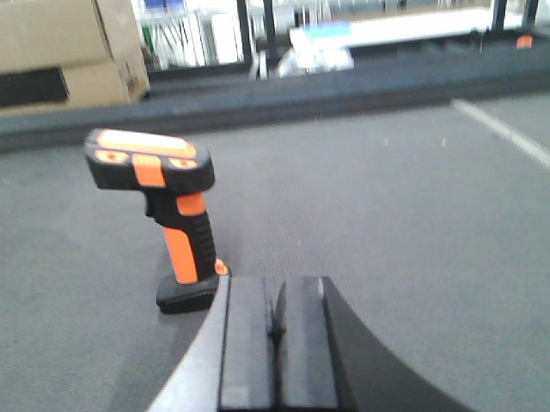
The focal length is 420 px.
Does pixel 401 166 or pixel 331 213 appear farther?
pixel 401 166

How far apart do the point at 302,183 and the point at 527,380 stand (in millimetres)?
392

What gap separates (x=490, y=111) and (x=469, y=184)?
0.314 m

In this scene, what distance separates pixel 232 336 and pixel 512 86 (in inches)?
38.08

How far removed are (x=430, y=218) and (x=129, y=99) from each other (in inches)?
28.33

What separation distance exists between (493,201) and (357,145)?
266 mm

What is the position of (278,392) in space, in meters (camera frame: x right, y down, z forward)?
(0.001, 0.036, 0.077)

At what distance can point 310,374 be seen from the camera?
0.266 feet

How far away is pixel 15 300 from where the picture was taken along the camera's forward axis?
47.3cm

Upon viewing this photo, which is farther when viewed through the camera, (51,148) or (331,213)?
(51,148)

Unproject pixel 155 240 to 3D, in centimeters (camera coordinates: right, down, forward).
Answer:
(-15.2, 6.1, 55.1)

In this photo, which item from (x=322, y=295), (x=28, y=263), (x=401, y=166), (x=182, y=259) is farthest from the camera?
(x=401, y=166)

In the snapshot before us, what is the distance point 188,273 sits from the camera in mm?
415

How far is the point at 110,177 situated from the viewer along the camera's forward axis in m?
0.343

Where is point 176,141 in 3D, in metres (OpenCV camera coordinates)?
(-0.086, -0.046, 0.378)

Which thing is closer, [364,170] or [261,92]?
[364,170]

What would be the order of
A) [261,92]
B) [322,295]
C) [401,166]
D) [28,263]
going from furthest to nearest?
[261,92] → [401,166] → [28,263] → [322,295]

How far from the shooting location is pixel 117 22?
94.9 centimetres

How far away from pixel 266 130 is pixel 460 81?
1.334ft

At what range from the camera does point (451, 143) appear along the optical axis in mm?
711

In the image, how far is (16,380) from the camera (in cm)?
37.3

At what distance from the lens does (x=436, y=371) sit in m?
0.334

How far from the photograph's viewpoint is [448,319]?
0.378 m
